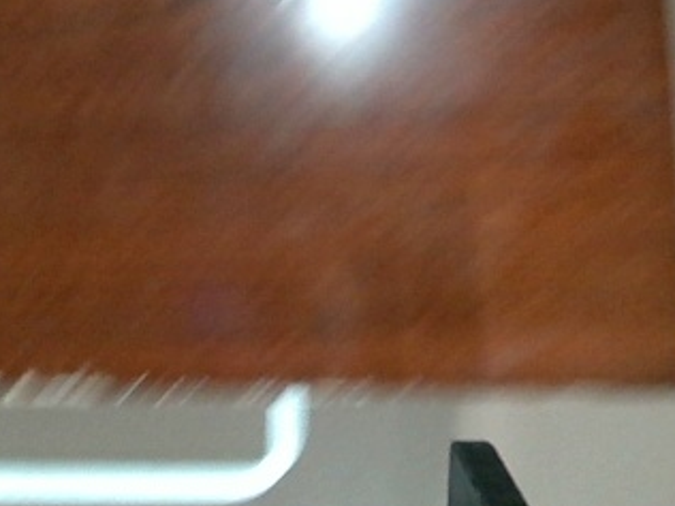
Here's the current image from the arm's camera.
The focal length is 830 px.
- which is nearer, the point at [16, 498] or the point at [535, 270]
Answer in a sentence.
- Comparing how far the point at [16, 498] and the point at [535, 270] are from the camera, the nearer is the point at [535, 270].
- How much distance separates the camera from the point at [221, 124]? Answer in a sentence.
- Relative to the camera, the point at [221, 124] sits at a depth of 18.9 centimeters.
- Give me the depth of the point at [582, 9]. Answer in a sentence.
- In camera coordinates, the point at [582, 9] has a depth of 20.1 centimeters.
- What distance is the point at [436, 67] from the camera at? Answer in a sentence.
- The estimated depth of the point at [436, 67] from the camera is 19.6 centimeters.
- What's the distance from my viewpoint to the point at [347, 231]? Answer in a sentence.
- The camera sees the point at [347, 231] at a depth of 19.2 centimeters.
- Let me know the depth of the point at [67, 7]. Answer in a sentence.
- Relative to the camera, the point at [67, 7] sits at a depth of 18.6 centimeters.
